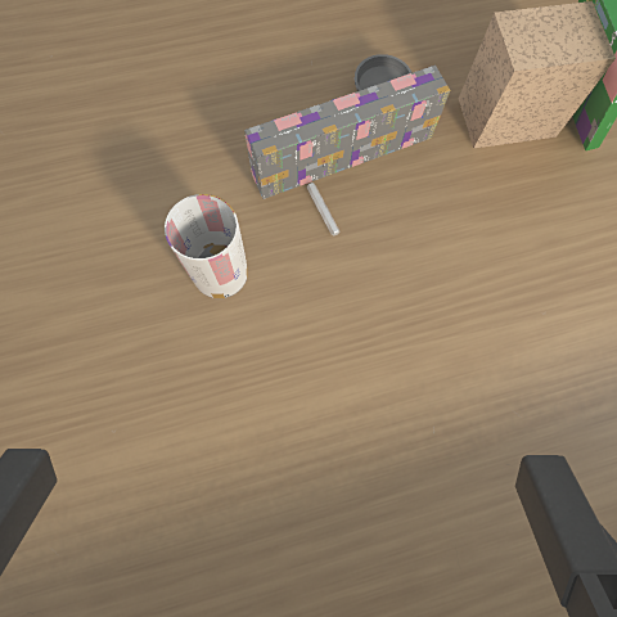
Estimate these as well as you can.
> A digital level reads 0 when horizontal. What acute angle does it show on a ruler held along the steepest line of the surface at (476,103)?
90°
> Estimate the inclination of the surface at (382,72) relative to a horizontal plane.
2°
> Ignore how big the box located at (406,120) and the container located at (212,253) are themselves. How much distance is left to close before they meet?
2.1 inches
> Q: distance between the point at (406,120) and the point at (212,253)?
7.9 inches
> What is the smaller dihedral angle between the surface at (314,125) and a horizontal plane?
0°
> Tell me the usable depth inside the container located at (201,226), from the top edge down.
3.2 inches
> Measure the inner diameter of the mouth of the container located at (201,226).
1.9 inches
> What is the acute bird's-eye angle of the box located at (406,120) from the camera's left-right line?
23°
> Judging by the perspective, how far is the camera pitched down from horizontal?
73°
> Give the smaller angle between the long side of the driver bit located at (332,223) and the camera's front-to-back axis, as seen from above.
27°
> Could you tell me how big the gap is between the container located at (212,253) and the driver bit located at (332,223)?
3.0 inches
